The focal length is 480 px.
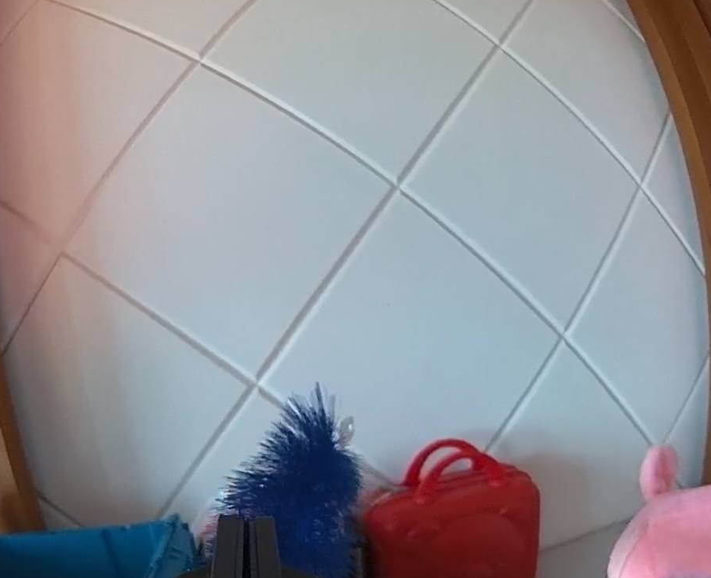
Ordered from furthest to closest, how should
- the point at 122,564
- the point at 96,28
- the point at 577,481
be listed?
the point at 577,481
the point at 96,28
the point at 122,564

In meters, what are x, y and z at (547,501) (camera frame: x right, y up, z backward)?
(0.427, -0.412, -0.896)

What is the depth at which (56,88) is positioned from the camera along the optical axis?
746 mm

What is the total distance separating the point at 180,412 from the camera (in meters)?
0.766

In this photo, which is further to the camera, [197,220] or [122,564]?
[197,220]

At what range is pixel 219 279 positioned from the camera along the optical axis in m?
0.790

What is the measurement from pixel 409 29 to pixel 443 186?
339 millimetres

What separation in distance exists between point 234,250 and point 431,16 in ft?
2.111

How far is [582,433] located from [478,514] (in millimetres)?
371

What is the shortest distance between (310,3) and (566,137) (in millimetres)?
571

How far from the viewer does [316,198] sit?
82.7 cm

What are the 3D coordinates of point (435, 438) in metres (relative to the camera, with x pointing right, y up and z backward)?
(0.154, -0.265, -0.851)

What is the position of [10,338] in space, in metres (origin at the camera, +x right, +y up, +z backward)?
(-0.614, -0.061, -0.708)

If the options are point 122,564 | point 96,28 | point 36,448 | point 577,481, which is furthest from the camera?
point 577,481

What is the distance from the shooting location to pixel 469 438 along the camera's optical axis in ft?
2.834

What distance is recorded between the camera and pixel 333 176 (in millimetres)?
835

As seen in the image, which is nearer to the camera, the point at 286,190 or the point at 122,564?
the point at 122,564

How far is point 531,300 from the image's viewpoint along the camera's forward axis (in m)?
0.898

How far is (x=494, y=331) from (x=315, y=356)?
341 mm

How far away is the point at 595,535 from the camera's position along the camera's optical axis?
897 millimetres

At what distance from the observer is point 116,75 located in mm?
769

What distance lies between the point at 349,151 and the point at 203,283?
0.345 meters
